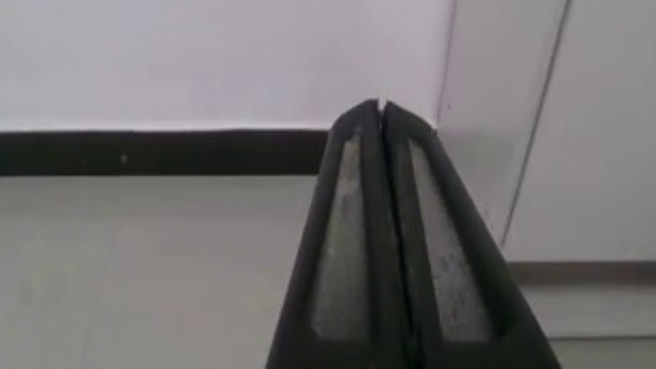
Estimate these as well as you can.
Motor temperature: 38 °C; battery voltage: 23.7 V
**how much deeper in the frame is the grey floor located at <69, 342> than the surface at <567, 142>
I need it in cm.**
15.8

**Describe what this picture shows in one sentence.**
A pair of dark gripper fingers with grey inset pads points over a pale floor toward a white wall with a dark baseboard and a white panel on the right.

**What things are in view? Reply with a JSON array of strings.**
["gripper fingers", "floor", "wall", "dark baseboard", "white panel"]

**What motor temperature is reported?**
38 °C

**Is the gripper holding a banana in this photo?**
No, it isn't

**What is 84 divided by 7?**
12

